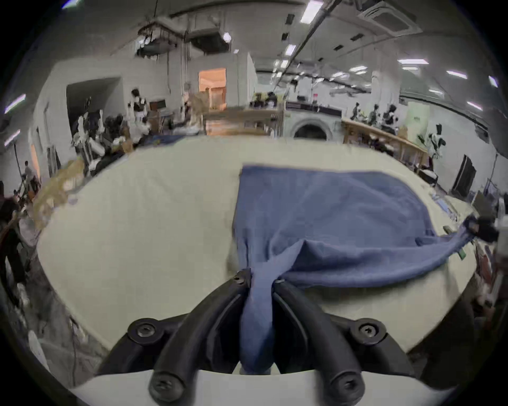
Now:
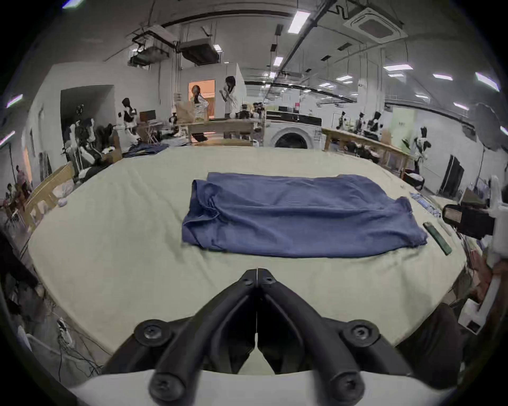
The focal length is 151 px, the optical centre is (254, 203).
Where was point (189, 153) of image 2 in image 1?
[208, 143]
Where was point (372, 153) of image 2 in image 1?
[387, 146]
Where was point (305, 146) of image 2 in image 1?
[323, 137]
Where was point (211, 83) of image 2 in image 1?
[222, 73]
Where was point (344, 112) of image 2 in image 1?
[358, 103]
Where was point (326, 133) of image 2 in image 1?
[346, 125]
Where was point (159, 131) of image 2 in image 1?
[171, 120]
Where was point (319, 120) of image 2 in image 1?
[339, 112]
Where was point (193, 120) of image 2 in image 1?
[208, 109]
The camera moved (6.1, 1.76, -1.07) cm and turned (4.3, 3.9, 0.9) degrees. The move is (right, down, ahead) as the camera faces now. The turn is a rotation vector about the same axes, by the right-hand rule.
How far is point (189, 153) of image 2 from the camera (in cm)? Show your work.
Match in image 1: (208, 143)
Lens distortion: too large to triangulate
Estimated depth ≈ 78.9 cm
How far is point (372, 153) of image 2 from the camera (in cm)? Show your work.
Match in image 1: (387, 146)
Lens distortion: too large to triangulate
Estimated depth ≈ 313.6 cm
